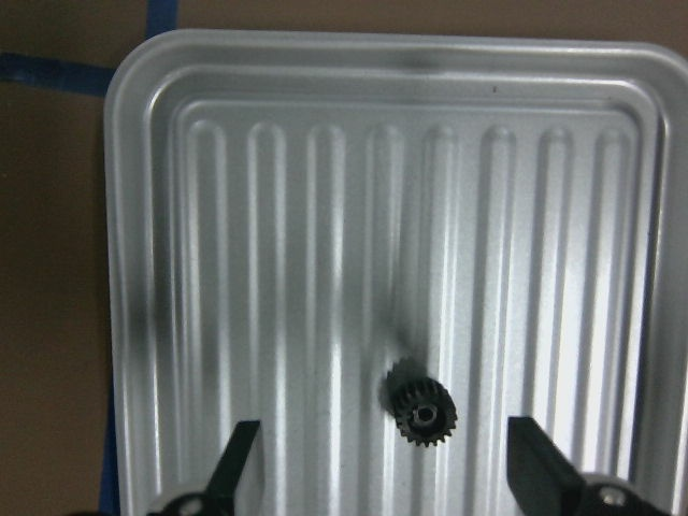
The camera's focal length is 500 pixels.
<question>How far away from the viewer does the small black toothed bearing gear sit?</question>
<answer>Judging by eye, the small black toothed bearing gear is 7 in from the camera.</answer>
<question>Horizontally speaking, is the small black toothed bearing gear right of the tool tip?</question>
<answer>Yes</answer>
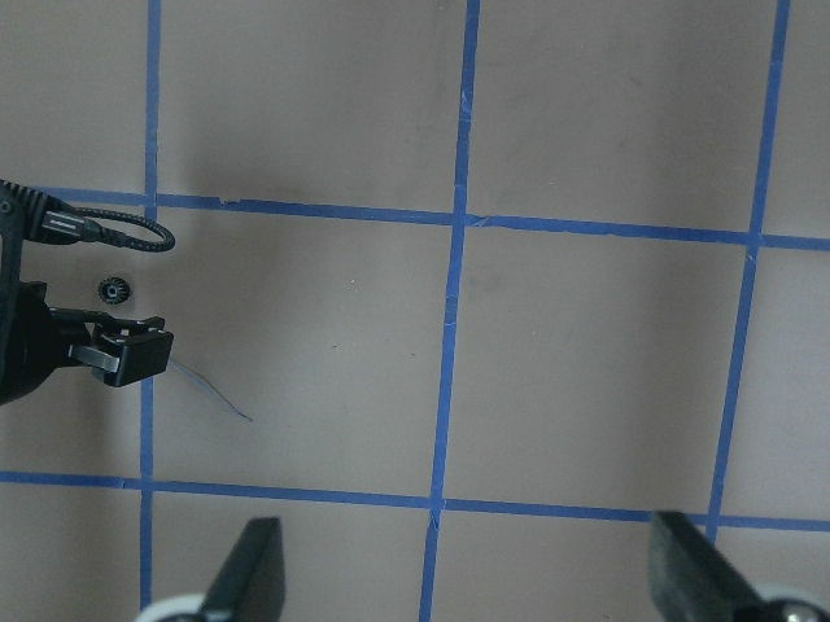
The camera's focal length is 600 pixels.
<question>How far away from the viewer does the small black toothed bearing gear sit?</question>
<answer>Judging by eye, the small black toothed bearing gear is 19 in from the camera.</answer>
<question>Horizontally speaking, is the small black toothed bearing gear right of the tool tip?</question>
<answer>No</answer>
